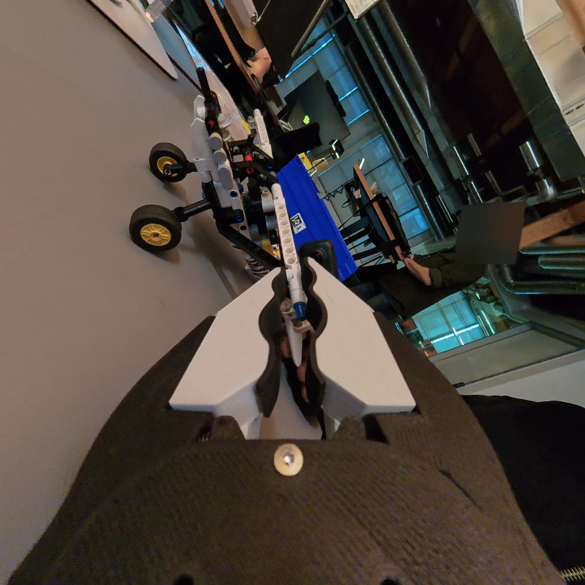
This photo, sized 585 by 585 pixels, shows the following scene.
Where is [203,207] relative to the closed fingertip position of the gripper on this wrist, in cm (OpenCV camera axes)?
(-6.8, -5.1, 3.4)

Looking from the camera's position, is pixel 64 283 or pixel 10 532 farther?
pixel 64 283

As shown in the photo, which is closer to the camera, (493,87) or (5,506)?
(5,506)

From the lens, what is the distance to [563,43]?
71.66 inches

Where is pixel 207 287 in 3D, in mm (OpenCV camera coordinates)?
(-73, -4, 211)

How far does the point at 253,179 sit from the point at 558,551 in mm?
384

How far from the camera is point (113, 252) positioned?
14.6 centimetres

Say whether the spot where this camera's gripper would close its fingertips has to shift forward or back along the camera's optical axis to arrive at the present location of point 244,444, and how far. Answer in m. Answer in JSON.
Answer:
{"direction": "back", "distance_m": 0.100}

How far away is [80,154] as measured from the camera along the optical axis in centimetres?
15.7

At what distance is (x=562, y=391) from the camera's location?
94.59 inches

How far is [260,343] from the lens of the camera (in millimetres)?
83

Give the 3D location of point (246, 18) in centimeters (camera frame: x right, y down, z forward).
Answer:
(-6.0, -35.8, 32.1)

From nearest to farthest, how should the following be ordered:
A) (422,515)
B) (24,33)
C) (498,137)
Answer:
(422,515)
(24,33)
(498,137)

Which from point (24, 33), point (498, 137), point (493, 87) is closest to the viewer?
point (24, 33)

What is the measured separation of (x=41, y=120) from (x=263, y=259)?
0.494ft

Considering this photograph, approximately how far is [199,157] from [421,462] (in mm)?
186

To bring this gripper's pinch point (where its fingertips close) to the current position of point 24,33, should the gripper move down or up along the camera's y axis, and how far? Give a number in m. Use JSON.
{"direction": "up", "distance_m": 0.156}

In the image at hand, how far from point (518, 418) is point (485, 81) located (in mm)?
4628

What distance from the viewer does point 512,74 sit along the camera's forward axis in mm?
2092

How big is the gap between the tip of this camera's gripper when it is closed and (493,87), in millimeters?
4656

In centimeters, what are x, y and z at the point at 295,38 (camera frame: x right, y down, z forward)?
(0.5, -43.2, 41.7)

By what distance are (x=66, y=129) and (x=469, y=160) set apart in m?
5.234

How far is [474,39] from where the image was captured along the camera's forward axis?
9.880ft

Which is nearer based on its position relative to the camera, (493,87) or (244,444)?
(244,444)

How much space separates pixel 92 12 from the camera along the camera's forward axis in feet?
0.817

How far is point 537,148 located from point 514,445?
3.251 meters

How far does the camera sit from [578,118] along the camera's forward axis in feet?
6.113
